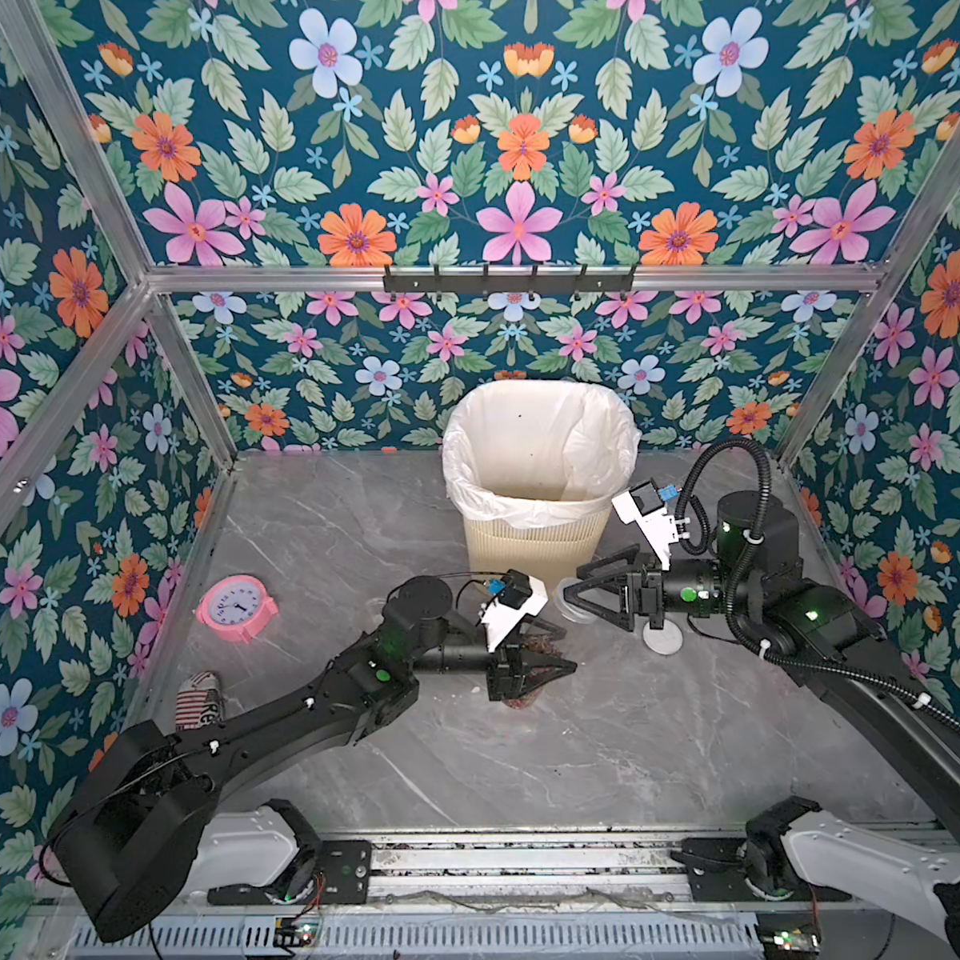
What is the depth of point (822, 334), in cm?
105.0
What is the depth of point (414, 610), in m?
0.594
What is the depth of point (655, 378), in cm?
113.1
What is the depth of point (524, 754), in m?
0.856
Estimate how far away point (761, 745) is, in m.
0.856
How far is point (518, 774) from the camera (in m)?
0.833
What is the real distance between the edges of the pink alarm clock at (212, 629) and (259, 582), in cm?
10.3
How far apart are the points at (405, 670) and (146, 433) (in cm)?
68.5
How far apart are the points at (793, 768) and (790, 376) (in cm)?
69.9
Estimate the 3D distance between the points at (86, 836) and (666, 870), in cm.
66.8
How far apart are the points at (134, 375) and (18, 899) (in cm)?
73.6
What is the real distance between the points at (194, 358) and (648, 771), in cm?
103.2
